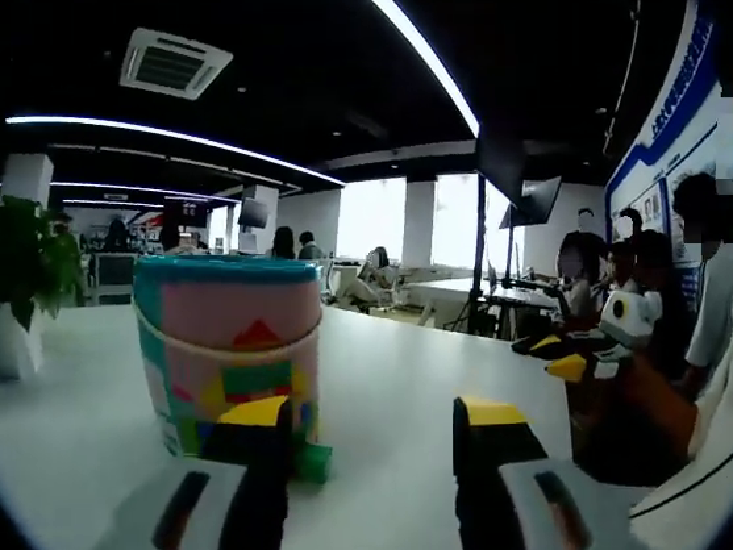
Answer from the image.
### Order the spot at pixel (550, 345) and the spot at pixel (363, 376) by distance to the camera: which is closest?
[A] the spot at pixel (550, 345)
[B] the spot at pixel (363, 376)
[A] the spot at pixel (550, 345)

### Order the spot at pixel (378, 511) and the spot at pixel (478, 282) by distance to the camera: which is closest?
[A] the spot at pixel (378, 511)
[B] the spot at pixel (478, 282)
[A] the spot at pixel (378, 511)

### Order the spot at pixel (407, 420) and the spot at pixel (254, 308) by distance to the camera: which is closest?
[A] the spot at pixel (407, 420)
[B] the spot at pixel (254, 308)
[B] the spot at pixel (254, 308)

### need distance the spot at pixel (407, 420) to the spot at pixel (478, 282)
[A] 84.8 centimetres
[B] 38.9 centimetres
[A] 84.8 centimetres

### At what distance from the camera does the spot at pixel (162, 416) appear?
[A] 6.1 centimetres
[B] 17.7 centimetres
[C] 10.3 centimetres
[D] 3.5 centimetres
[B] 17.7 centimetres

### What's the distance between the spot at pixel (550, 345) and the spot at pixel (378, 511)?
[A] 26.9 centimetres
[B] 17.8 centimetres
[A] 26.9 centimetres

